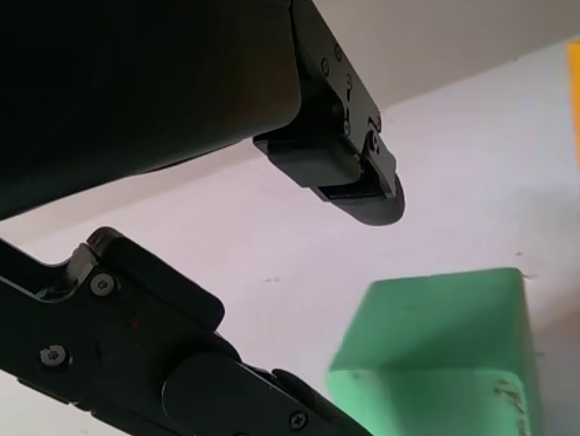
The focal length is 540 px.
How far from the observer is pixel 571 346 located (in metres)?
0.19

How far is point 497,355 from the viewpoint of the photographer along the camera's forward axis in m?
0.12

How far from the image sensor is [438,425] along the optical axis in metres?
0.13

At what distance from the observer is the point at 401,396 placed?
0.414ft

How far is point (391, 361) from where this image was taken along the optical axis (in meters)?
0.13

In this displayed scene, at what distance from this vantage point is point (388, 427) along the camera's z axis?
132 mm

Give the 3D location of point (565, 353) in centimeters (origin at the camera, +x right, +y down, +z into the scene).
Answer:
(9.3, 4.6, 18.6)

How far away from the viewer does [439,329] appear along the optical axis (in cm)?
13.2

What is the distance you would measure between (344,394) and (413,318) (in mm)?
26

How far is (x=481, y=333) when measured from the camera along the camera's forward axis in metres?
0.13

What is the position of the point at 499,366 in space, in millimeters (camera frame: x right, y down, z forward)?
(44, 31, 115)

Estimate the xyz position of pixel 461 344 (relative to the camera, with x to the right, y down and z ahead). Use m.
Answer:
(0.039, 0.029, 0.125)

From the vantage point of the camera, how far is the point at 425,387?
0.12 metres
